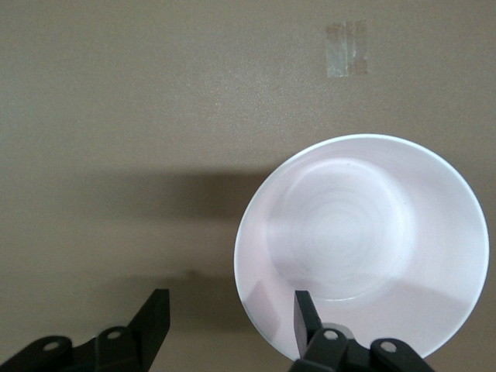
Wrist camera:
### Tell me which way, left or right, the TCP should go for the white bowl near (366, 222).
right

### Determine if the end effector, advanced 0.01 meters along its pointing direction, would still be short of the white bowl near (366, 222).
yes

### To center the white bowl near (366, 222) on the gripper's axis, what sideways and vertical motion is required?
right by 0.080 meters / up by 0.040 meters

